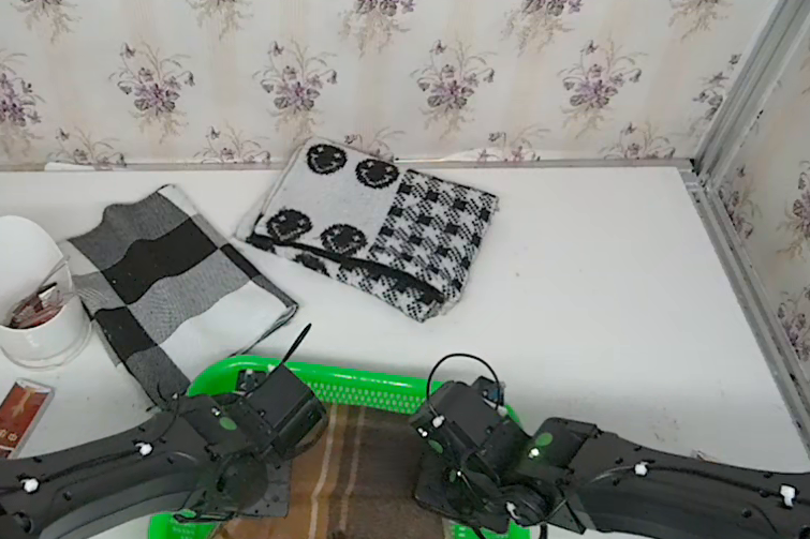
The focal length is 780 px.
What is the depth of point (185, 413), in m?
0.625
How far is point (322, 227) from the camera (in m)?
1.096
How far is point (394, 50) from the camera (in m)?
1.130
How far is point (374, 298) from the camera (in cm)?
106.6
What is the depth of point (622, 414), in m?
0.977
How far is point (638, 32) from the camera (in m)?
1.109
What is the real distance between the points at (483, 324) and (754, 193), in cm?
49.7
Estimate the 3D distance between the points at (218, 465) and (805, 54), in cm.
96.1
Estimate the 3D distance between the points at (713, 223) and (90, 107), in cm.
96.6
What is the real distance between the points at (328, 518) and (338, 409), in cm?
11.9
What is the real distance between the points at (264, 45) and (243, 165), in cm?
21.8
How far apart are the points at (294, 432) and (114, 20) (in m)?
0.651
